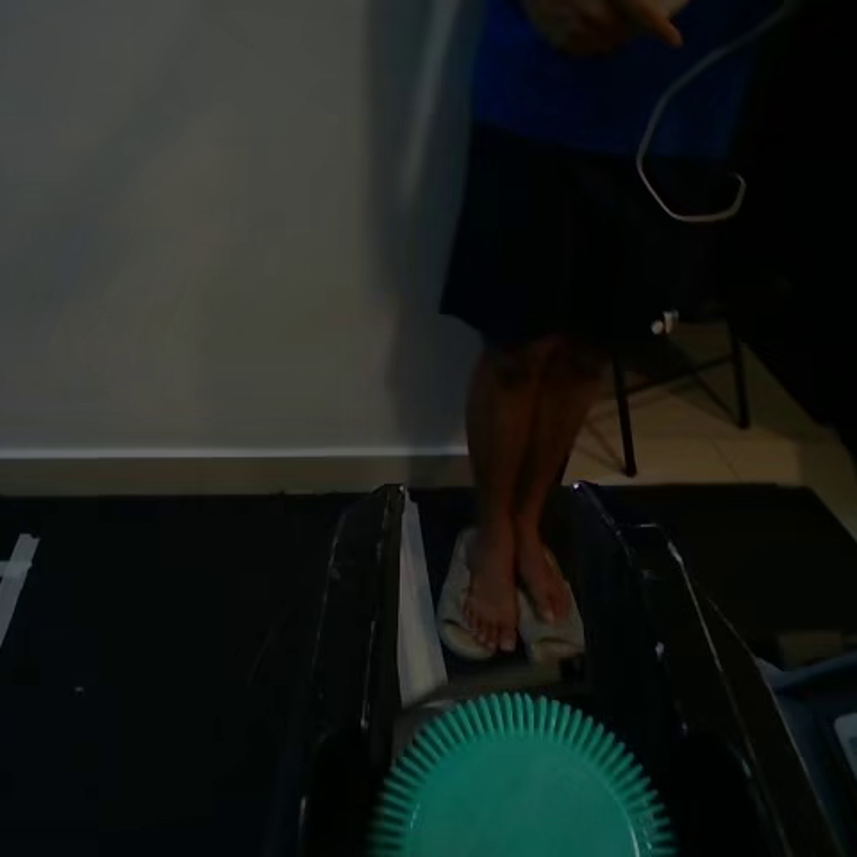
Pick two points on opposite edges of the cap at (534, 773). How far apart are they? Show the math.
True size ≈ 2.5 cm
Edge pixels: (390, 773), (643, 773)
Size in pixels = 643 − 390 = 253 px
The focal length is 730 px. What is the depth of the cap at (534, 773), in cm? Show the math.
Depth = focal length × true size ÷ size in pixels = 730 × 2.5 ÷ 253 = 7.2 cm
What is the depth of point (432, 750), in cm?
7.0
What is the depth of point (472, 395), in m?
1.14
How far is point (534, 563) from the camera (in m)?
1.25
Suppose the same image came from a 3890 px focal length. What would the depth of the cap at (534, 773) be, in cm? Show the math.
Depth = focal length × true size ÷ size in pixels = 3890 × 2.5 ÷ 253 = 38.4 cm
